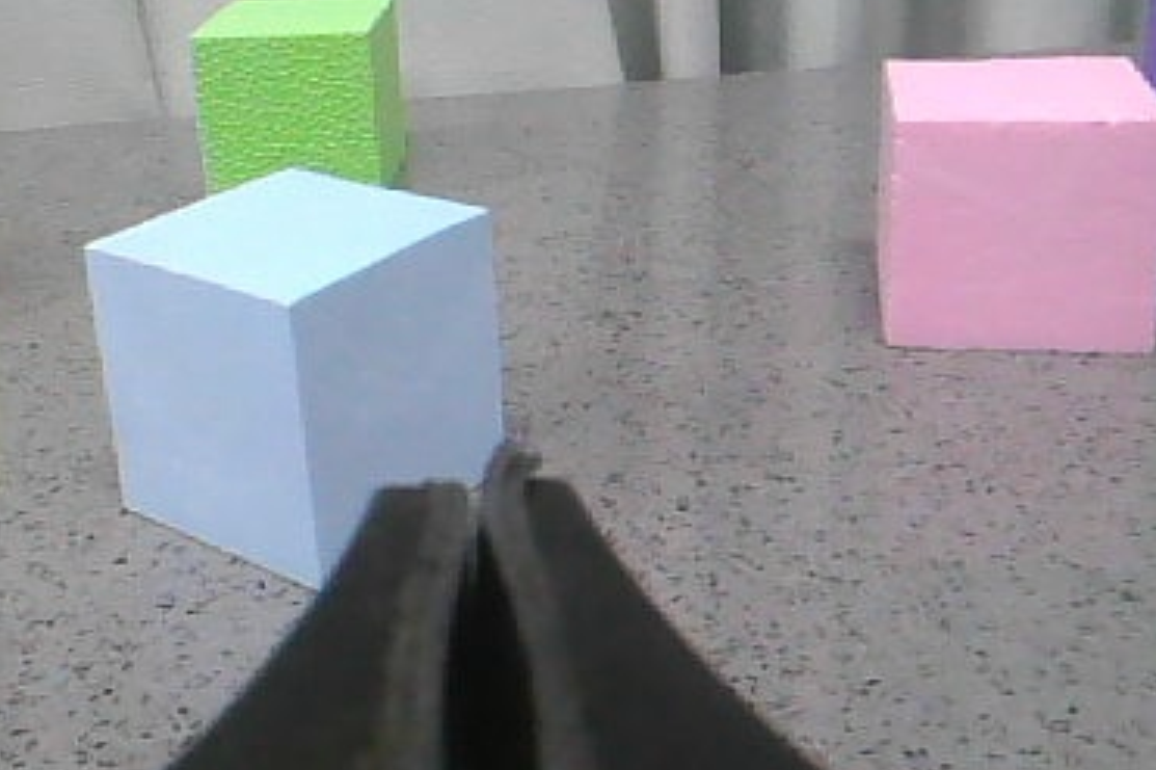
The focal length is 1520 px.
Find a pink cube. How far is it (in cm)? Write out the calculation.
Pixel: (1023, 185)
Edges: (1028, 60), (1028, 347)
Apparent span = 347 - 60 = 287 px
Physical span ≈ 7.5 cm
Distance from the camera = focal length · physical span / apparent span = 1520 · 7.5 / 287 = 39.7 cm
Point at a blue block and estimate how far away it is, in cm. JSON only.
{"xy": [297, 328], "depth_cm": 27.9}
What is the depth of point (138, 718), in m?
0.26
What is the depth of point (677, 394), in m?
0.37
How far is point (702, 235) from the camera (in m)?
0.47
